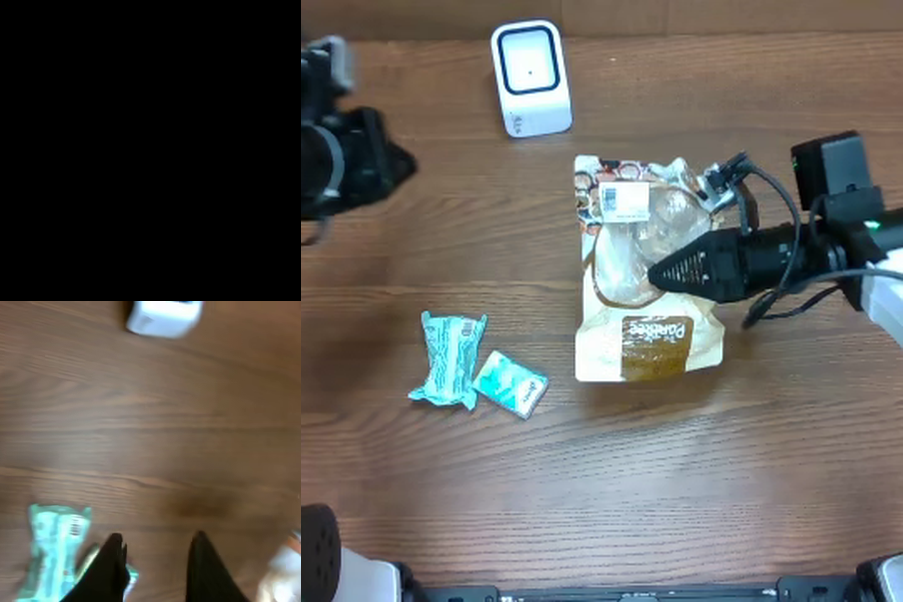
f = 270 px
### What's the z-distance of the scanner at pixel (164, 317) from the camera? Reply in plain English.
Roughly 36.2cm.

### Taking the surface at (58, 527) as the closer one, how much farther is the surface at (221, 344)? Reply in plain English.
Estimated 13.4cm.

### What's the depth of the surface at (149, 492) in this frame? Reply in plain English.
41.4cm.

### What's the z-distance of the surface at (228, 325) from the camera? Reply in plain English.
Roughly 47.4cm.

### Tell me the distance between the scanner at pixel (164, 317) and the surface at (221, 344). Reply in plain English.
Around 14.7cm.

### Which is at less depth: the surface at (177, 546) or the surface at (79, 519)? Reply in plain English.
Looks like the surface at (79, 519).

